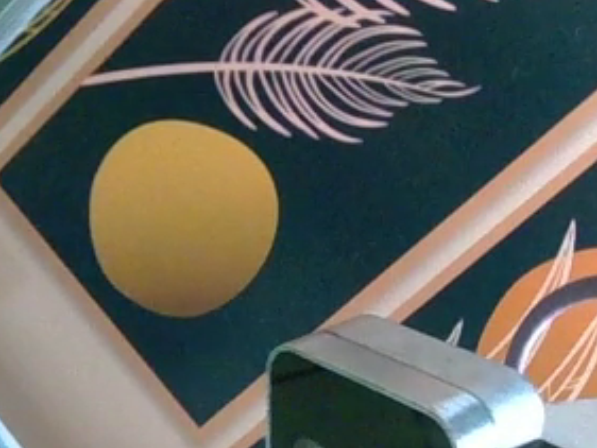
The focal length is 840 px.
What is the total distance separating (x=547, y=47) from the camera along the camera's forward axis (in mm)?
681

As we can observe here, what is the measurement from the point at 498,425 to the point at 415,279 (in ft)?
1.91

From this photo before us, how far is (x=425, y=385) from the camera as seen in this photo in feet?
0.46

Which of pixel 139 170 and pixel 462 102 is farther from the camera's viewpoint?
pixel 139 170

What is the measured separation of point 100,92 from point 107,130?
35mm

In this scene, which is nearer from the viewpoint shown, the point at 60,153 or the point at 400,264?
the point at 400,264

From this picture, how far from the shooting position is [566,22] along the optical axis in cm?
67.6

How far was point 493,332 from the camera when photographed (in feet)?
2.31

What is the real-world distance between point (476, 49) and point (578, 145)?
11.1 centimetres

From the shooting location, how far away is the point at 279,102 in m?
0.73

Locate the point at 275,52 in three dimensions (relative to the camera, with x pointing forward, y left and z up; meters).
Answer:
(0.725, 0.021, 0.147)

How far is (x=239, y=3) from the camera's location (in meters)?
0.73

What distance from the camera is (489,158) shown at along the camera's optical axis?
69.5 cm

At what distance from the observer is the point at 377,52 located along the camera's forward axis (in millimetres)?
708

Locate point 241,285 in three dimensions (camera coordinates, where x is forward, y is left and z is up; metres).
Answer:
(0.744, 0.052, -0.055)

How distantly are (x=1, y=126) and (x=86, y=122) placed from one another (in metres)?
0.09

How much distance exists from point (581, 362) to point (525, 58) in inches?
9.73

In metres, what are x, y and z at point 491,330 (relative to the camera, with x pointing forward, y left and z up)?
(0.703, -0.158, -0.088)

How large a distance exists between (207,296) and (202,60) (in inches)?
8.22

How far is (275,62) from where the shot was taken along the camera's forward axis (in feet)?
2.38
